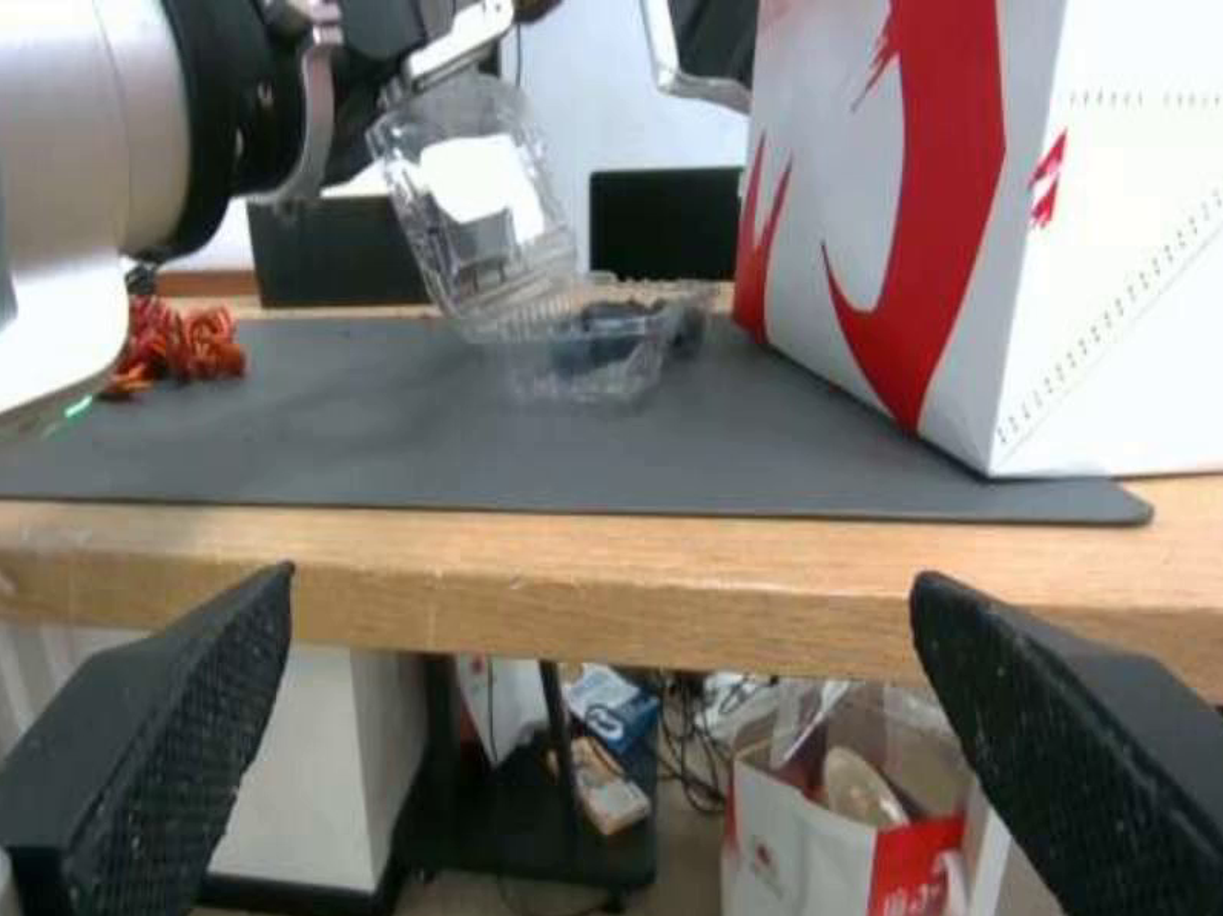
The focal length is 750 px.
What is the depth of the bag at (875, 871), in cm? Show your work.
True span ≈ 29.5 cm
Opposite edges: (723, 868), (960, 874)
Span in pixels = √((960 − 723)² + (874 − 868)²) = 237 px
Depth = focal length × true span / span in pixels = 750 × 29.5 / 237 = 93.4 cm
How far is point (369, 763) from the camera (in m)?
1.132
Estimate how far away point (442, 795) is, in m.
1.268
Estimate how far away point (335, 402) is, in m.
0.398
